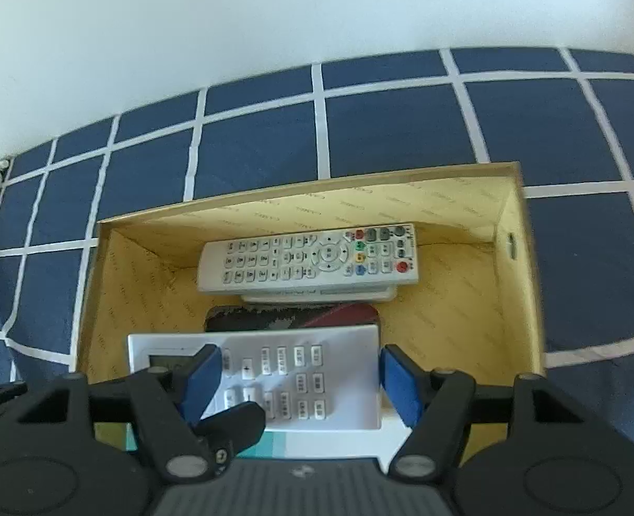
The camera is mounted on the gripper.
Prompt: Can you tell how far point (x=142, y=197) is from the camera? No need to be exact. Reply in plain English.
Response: It's roughly 43 cm from the lens.

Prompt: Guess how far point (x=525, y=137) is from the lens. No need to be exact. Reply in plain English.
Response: Approximately 33 cm.

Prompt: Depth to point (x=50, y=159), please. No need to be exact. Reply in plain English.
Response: Its depth is about 53 cm.

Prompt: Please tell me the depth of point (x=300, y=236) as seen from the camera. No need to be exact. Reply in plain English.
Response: Maybe 30 cm.

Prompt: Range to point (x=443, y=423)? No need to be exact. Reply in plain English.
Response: That's 7 cm.

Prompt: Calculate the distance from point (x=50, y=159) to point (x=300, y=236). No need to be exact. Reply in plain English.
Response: It comes to 52 cm.

